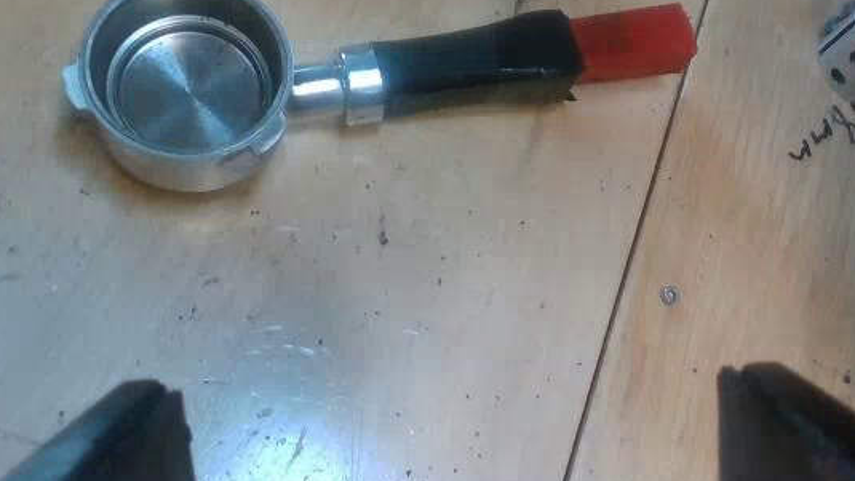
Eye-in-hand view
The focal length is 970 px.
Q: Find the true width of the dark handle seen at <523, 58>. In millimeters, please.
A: about 24 millimeters
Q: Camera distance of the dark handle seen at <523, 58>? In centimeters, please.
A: about 32.6 centimeters
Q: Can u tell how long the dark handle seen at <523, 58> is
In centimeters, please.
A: about 6.8 centimeters
